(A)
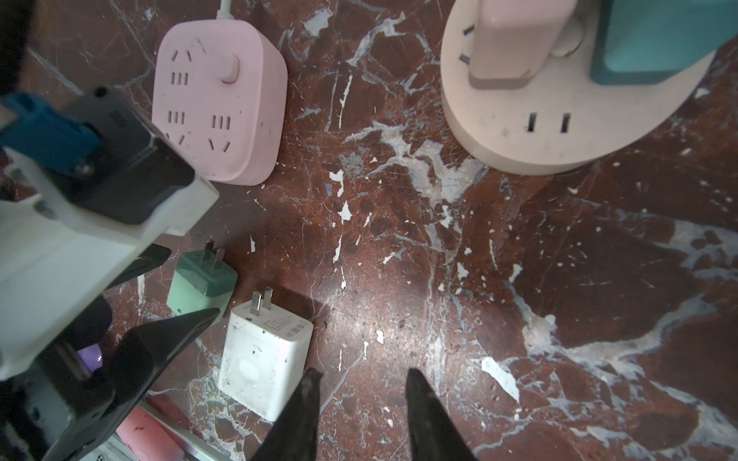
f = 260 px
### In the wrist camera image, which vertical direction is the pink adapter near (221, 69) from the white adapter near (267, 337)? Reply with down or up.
up

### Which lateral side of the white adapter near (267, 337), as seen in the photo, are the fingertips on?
right

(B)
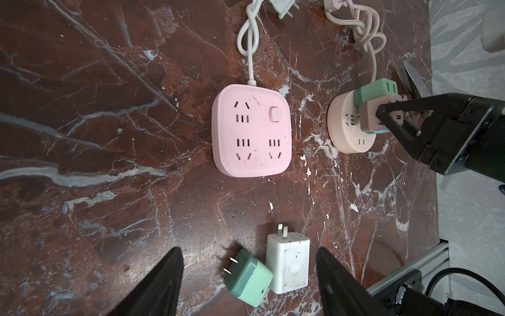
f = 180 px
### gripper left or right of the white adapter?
left

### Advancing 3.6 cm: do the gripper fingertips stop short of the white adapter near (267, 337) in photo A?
yes

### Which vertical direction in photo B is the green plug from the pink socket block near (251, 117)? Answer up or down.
down

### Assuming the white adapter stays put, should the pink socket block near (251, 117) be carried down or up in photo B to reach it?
down

